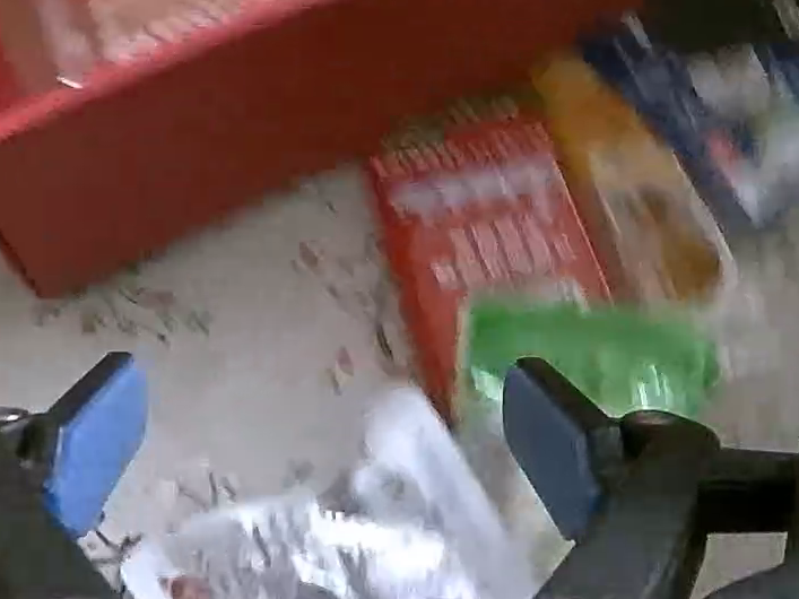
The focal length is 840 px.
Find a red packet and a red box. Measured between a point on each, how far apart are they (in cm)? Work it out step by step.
Red packet: at (477, 210), depth ~ 23.7 cm
Red box: at (101, 174), depth ~ 19.9 cm
Difference in the image plane ~ 9.8 cm
Depth difference = 23.7 - 19.9 = 3.8 cm
Distance = sqrt(difference in the image plane**2 + depth difference**2) = sqrt(9.8**2 + 3.8**2) = 10.5 cm
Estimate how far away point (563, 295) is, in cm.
22.1
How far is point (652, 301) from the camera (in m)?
0.221
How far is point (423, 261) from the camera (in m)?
0.229
